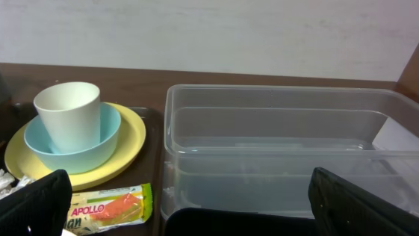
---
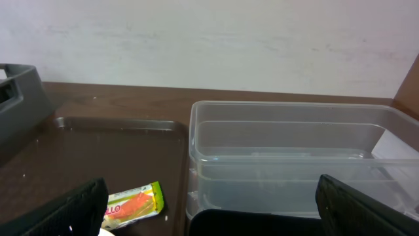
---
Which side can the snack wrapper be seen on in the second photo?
left
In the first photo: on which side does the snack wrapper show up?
left
